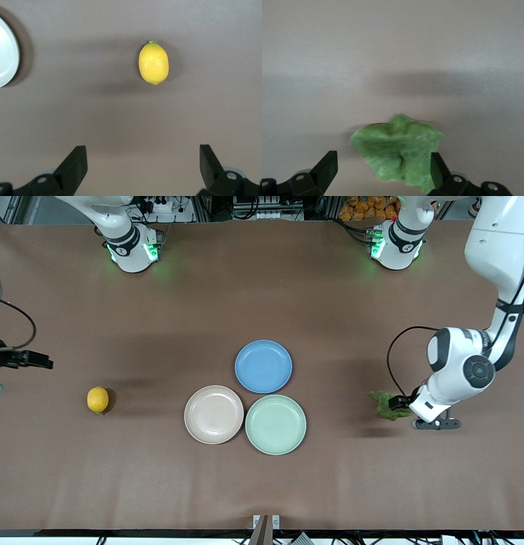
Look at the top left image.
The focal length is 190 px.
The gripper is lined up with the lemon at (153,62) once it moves 0.7cm to the right and 6.5cm up.
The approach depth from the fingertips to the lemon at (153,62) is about 22.7cm.
